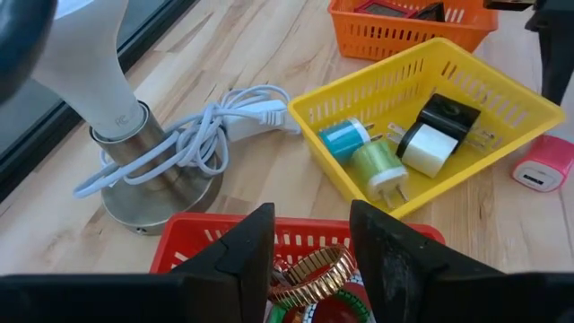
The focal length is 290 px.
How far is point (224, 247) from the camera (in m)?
0.07
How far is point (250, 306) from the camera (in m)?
0.07
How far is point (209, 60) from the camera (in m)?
0.36
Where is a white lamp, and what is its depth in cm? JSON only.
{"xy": [107, 99], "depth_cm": 16.4}
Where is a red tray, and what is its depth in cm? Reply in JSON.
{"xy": [296, 241], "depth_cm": 17.1}
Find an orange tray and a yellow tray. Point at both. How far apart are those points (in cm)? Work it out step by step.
Orange tray: pixel (394, 32), depth ≈ 28.3 cm
Yellow tray: pixel (502, 81), depth ≈ 21.2 cm
Offset in the image plane ≈ 8.7 cm
Depth offset = 28.3 - 21.2 = 7.1 cm
Straight-line distance = √(offset in the image plane² + depth offset²) = √(8.7² + 7.1²) = 11.2 cm
